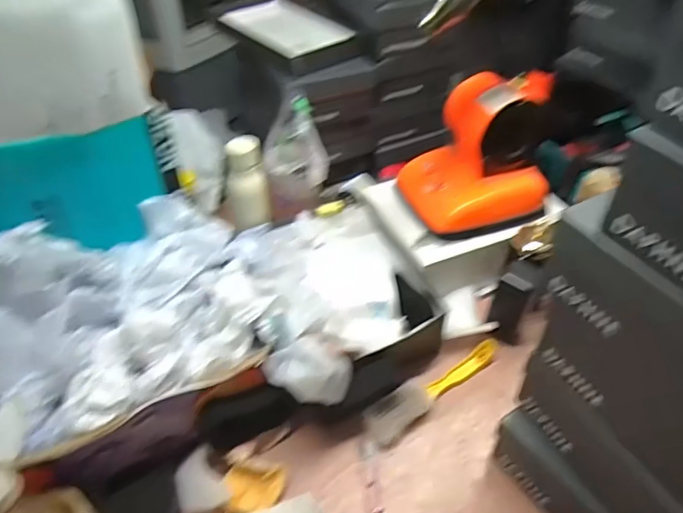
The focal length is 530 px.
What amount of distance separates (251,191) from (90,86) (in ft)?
1.035

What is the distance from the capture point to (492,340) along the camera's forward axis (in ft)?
2.651

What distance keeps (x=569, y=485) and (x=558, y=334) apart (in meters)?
0.184

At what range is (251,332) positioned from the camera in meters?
0.682

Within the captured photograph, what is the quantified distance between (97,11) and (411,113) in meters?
0.606

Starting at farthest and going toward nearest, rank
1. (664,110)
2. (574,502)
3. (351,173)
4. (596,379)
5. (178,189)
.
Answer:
(351,173), (178,189), (574,502), (596,379), (664,110)

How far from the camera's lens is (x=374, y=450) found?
2.317 feet

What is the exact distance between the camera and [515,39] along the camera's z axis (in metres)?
0.935

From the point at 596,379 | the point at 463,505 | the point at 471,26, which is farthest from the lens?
the point at 471,26

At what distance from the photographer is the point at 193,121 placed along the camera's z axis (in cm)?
97.6

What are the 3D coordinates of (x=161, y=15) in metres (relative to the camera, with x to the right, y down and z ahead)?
(-0.698, -0.935, 2.055)

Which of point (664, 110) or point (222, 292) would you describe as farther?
point (222, 292)

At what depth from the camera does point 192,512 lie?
0.643m

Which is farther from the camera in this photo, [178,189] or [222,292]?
[178,189]

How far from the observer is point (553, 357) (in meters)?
0.562

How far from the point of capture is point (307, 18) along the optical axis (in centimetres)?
102.5

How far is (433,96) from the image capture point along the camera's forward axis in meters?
1.023

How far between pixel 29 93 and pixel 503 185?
0.674 m

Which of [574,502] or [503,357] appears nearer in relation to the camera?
[574,502]

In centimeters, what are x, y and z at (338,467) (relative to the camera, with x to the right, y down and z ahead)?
(-0.4, 27.7, 69.6)

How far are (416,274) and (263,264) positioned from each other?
244 mm

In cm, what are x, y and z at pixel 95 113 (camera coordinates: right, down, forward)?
(-30.6, -17.8, 66.0)

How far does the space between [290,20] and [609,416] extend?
85.0 centimetres
